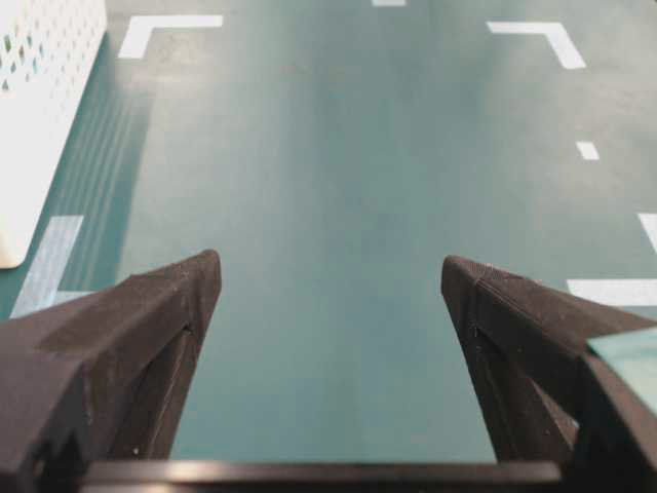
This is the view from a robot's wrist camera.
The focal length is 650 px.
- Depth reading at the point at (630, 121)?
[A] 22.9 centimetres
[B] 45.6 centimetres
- B
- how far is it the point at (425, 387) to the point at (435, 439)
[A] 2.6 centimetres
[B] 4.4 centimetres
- A
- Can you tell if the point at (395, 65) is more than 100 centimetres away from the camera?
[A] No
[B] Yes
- A
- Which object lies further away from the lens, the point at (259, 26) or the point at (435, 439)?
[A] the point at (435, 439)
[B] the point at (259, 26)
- B
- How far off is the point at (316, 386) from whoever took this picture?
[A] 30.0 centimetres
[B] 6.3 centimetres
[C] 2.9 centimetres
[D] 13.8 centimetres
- A
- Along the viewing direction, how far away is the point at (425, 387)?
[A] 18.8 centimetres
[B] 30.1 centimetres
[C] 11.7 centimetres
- B
